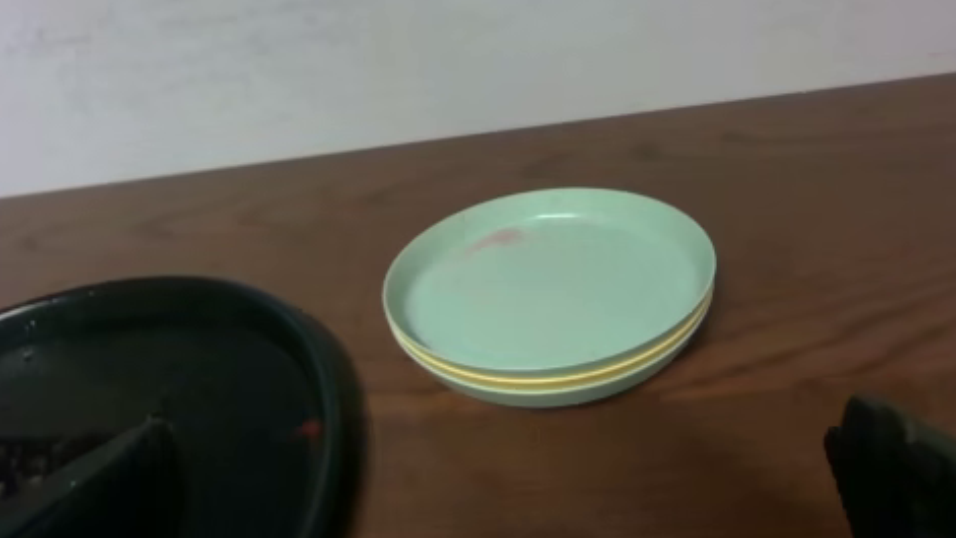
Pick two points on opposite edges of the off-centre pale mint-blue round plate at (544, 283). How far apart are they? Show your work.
Physical size ~ 18.3 cm
Edges: (386, 283), (711, 283)
Size in pixels = 711 - 386 = 325 px
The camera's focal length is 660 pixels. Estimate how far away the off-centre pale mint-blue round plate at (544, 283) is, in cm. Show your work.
Distance from the camera = focal length * physical size / size in pixels = 660 * 18.3 / 325 = 37.2 cm
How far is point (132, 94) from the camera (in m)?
0.600
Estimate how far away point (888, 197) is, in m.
0.432
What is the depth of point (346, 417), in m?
0.333
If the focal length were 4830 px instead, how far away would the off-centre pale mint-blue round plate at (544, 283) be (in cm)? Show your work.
Distance from the camera = focal length * physical size / size in pixels = 4830 * 18.3 / 325 = 272.0 cm
